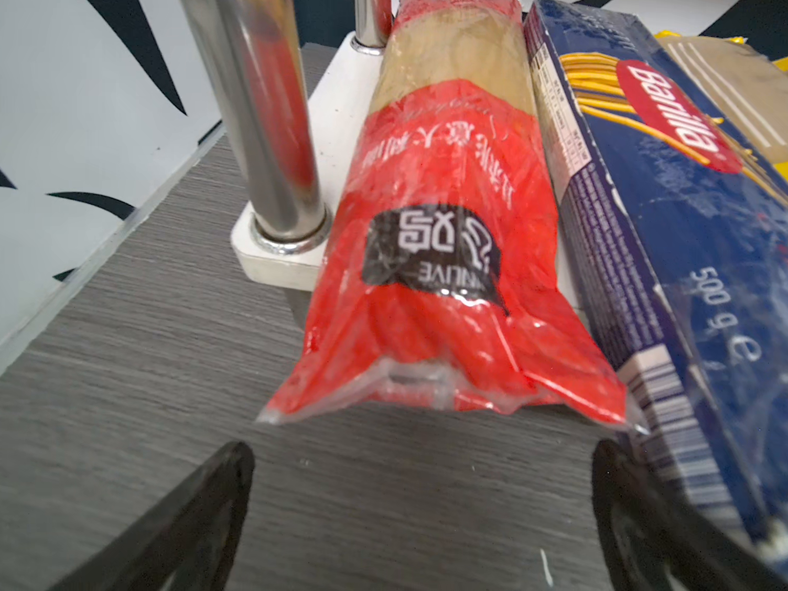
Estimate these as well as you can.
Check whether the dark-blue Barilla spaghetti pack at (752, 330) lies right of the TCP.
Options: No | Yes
Yes
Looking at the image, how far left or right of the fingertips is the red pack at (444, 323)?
right by 0.3 inches
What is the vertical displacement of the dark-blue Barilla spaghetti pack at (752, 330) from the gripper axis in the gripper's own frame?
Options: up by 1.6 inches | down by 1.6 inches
up by 1.6 inches
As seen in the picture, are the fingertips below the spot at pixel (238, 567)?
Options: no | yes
no
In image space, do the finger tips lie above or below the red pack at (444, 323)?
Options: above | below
below
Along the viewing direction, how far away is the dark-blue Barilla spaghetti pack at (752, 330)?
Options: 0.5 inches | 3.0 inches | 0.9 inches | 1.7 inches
3.0 inches
